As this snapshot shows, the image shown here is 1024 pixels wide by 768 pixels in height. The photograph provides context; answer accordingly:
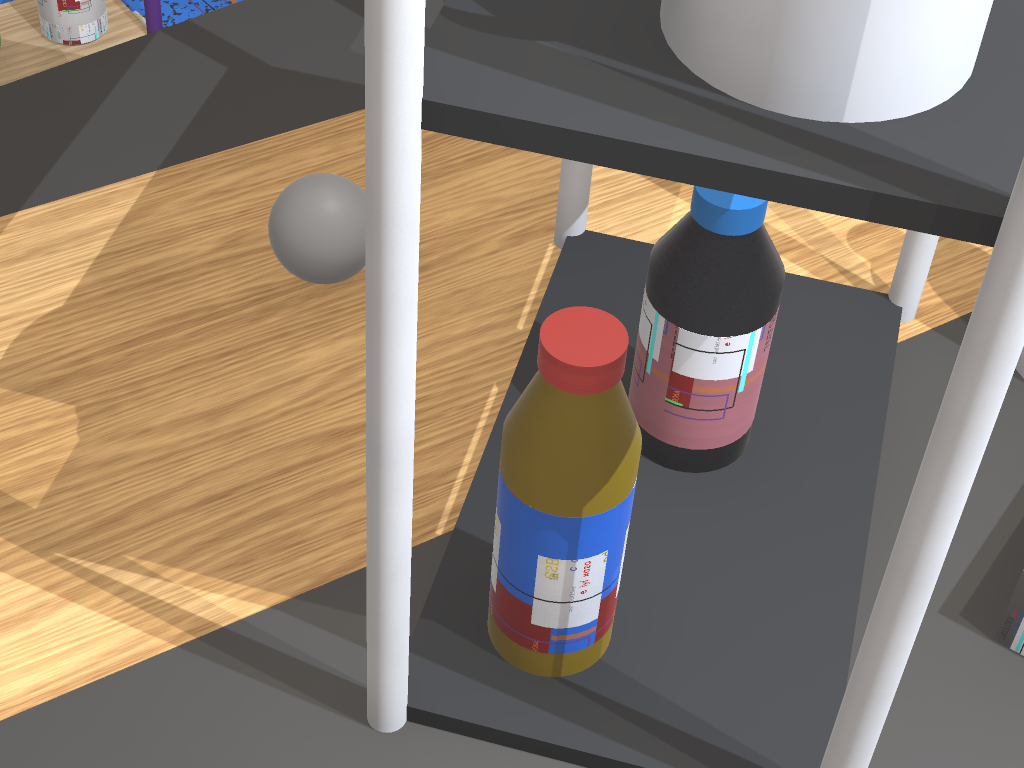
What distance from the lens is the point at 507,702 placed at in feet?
2.14

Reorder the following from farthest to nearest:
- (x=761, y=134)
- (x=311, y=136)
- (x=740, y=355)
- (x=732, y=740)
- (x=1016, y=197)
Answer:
(x=311, y=136) → (x=740, y=355) → (x=732, y=740) → (x=761, y=134) → (x=1016, y=197)

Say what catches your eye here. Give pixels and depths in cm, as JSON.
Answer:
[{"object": "bottle", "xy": [564, 499], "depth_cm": 58.9}]

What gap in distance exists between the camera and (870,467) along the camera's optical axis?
75.2 cm

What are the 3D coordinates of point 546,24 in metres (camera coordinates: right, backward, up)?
(0.010, -0.482, 0.102)

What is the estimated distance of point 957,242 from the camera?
886mm

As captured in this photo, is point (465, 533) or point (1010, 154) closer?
point (1010, 154)

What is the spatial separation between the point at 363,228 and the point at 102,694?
0.855 ft

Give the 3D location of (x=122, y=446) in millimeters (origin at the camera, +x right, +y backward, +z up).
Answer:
(-172, -749, -28)

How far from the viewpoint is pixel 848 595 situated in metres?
0.70

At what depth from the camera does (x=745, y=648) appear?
677mm

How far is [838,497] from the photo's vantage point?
29.07 inches

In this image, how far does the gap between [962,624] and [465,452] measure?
0.742 feet

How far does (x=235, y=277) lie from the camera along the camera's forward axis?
0.83 m

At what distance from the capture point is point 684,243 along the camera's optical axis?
0.68m

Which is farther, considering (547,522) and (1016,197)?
(547,522)

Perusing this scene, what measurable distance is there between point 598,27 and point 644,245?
0.38 m

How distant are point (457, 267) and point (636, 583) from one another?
0.725 ft
